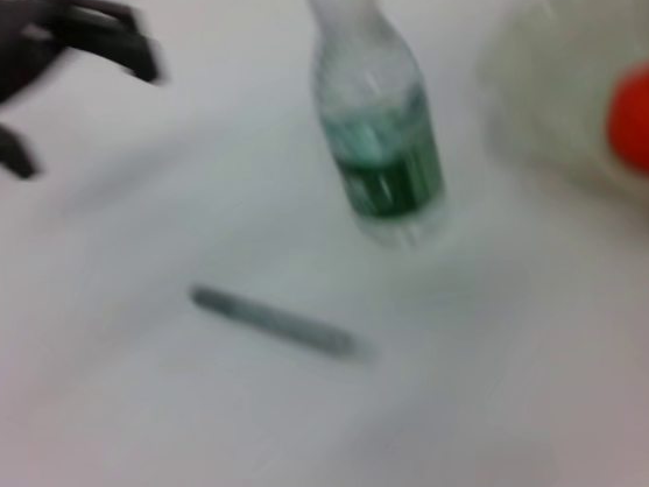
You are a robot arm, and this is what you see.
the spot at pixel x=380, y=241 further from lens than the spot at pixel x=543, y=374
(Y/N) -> Y
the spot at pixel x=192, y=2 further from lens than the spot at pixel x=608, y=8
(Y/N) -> Y
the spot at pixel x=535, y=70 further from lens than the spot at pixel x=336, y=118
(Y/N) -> Y
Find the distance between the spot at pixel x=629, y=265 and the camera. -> 392 millimeters
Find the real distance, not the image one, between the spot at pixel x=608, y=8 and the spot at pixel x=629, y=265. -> 196 millimeters
